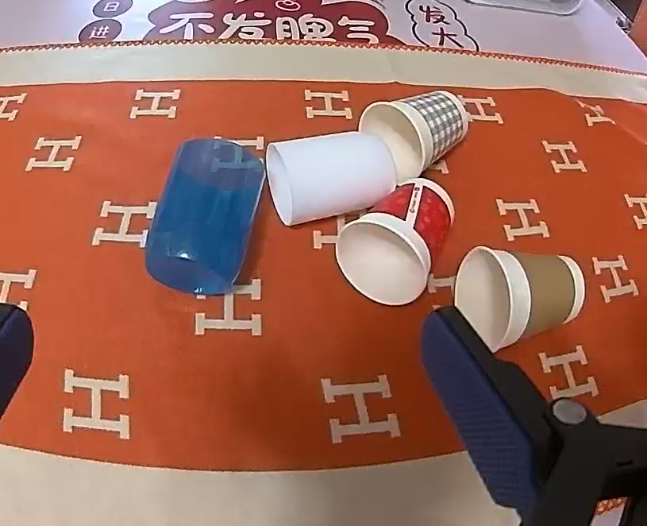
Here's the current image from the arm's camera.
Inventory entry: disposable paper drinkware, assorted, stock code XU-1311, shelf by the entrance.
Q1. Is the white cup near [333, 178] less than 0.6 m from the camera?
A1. Yes

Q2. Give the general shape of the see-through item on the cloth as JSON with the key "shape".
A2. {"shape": "cylindrical"}

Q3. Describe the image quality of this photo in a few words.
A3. Well lit, slightly soft

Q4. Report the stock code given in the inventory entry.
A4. XU-1311

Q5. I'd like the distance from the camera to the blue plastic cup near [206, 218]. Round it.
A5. Approximately 0.33 m

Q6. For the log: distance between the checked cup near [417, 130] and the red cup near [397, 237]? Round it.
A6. Approximately 0.10 m

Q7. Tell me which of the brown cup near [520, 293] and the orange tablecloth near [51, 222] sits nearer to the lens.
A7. The brown cup

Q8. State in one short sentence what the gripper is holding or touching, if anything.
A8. The gripper is not holding anything.

